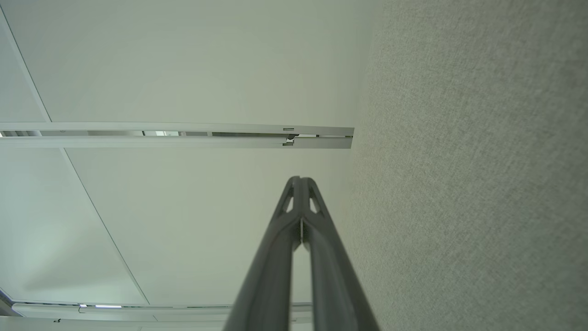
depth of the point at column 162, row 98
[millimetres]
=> Around 530 mm.
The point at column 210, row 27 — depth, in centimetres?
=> Around 47.0 cm.
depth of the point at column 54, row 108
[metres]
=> Around 0.529 m.
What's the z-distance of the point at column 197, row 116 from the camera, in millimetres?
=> Around 554 mm.
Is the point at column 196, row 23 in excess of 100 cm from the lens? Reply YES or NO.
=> NO.
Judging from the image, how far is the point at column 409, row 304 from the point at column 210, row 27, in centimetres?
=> Around 57.2 cm.
